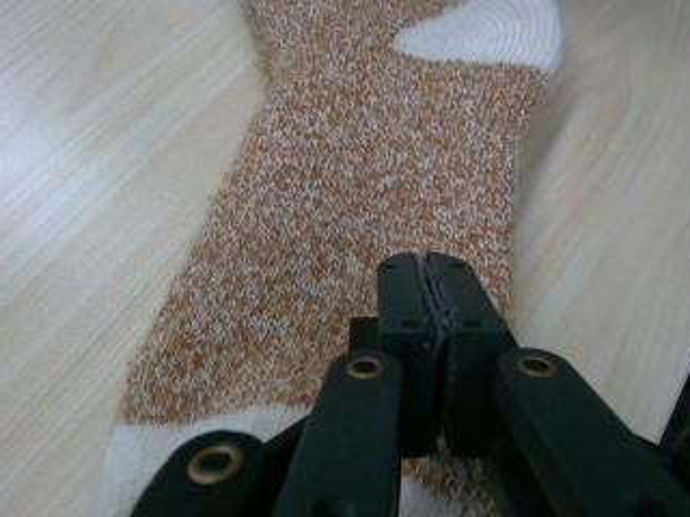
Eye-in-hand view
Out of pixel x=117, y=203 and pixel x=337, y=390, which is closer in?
pixel x=337, y=390

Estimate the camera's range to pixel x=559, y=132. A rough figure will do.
16 cm

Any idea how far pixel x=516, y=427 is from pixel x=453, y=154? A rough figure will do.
9 cm

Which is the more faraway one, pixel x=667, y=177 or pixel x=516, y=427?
pixel x=667, y=177

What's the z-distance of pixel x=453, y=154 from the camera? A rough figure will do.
13 cm

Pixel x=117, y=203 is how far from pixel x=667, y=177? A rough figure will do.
19 cm

